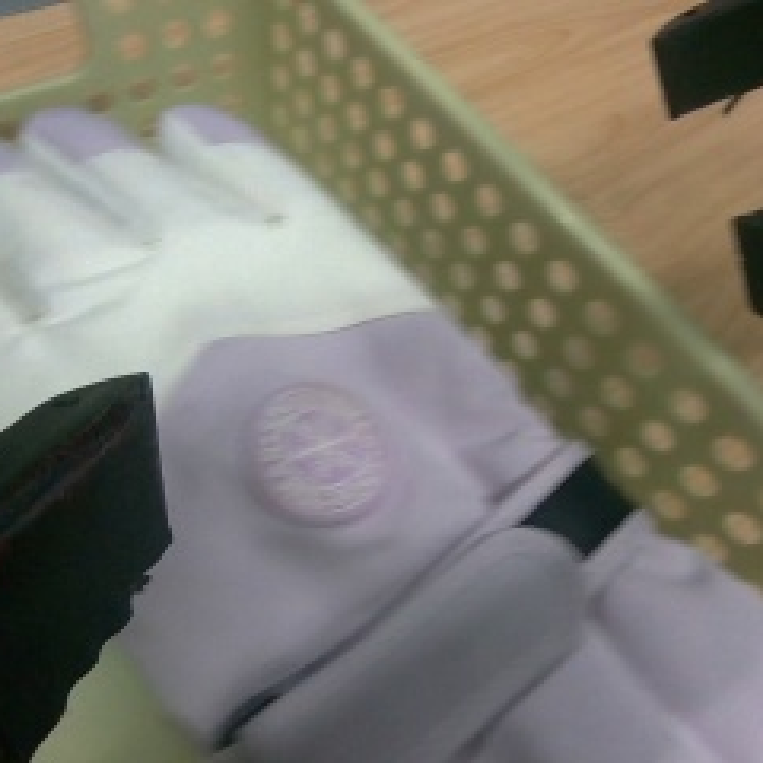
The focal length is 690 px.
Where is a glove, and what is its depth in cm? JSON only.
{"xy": [90, 259], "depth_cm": 15.1}
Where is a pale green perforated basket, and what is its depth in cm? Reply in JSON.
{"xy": [297, 61], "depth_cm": 22.9}
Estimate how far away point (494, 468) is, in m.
0.154
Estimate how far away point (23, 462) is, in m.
0.065
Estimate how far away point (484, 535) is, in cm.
14.3
